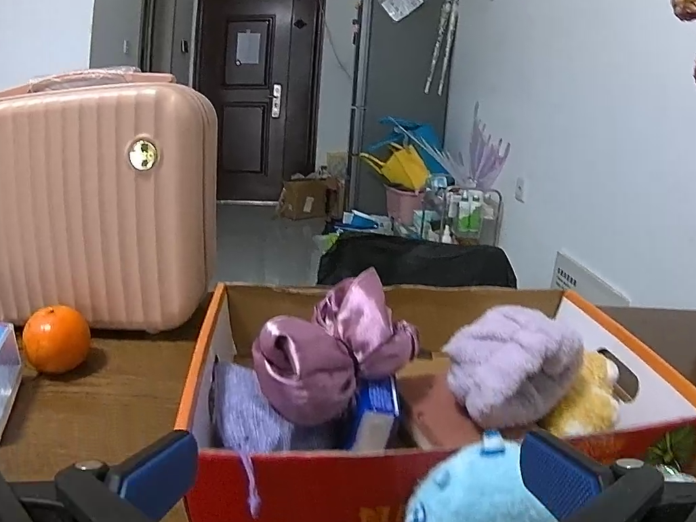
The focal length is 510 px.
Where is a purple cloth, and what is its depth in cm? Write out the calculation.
Pixel: (516, 359)
Endpoints: (463, 403), (562, 323)
Span in pixels = √((562 - 463)² + (403 - 323)²) = 127 px
Real span ≈ 7.7 cm
Distance = focal length · real span / span in pixels = 510 · 7.7 / 127 = 30.9 cm
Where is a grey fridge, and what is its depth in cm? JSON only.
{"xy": [391, 50], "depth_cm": 269.7}
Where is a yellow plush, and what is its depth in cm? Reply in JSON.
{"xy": [587, 408], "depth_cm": 31.0}
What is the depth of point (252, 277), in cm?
294.4
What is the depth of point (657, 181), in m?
1.030
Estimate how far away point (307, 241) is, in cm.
369.5
